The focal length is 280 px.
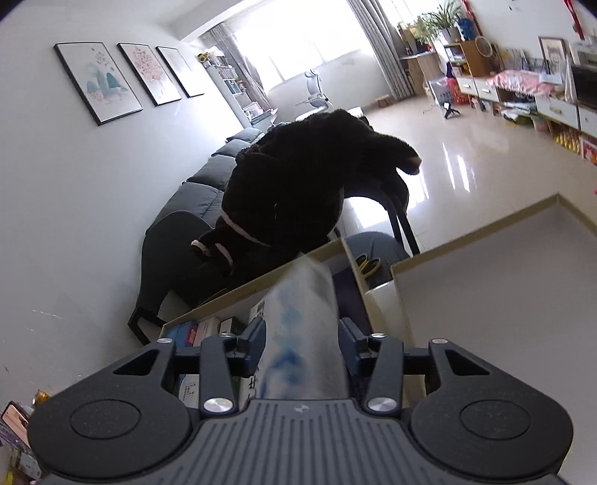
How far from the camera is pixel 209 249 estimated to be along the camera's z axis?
816 mm

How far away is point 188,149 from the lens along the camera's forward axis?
1.905 metres

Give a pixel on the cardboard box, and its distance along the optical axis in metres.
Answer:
(261, 280), 0.275 metres

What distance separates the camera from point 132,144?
1.310 m

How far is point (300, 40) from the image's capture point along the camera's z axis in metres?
3.327

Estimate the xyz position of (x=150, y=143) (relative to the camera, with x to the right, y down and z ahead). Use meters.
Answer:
(-0.961, -0.733, 1.483)

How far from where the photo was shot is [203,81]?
2667mm

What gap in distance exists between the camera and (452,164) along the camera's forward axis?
1.832 meters

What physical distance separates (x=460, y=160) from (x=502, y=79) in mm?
956

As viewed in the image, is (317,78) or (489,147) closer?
(489,147)

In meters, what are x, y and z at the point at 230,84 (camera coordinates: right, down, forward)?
(-0.986, -2.425, 3.265)

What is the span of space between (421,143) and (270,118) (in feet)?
7.046

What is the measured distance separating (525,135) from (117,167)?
2.874m

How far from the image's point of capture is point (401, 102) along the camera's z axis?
12.091 feet

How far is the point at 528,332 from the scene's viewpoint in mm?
189

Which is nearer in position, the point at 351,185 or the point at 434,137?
the point at 351,185

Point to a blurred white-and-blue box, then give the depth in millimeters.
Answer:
(298, 328), 136 millimeters

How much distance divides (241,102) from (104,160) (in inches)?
120.66

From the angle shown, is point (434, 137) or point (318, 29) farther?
point (318, 29)
